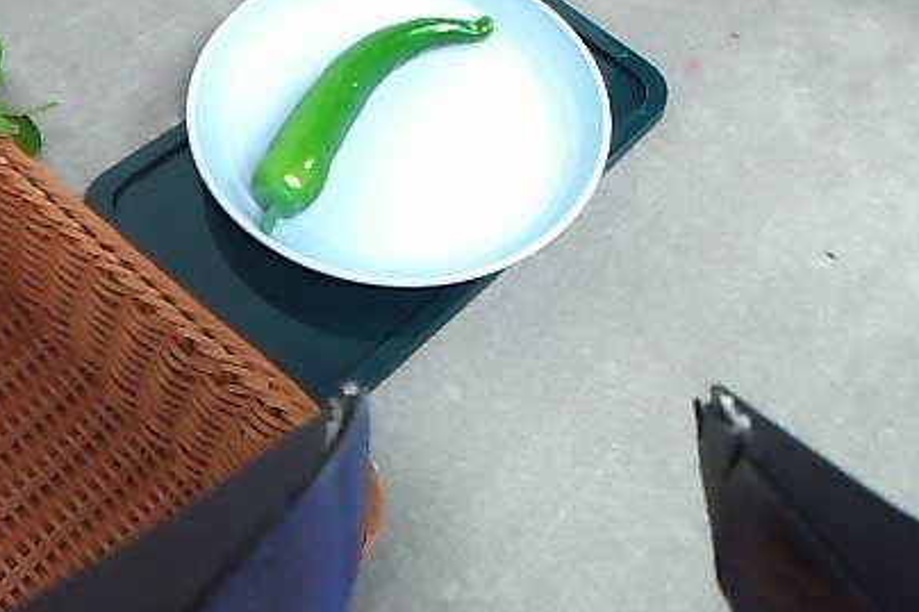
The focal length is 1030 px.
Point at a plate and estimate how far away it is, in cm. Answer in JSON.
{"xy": [472, 155], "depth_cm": 51.7}
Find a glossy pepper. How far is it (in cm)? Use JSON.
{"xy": [290, 174], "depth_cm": 46.5}
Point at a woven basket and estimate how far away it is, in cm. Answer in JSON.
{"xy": [23, 397], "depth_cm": 41.1}
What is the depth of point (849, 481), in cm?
10.2
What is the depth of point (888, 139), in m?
0.565
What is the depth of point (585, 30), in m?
0.575
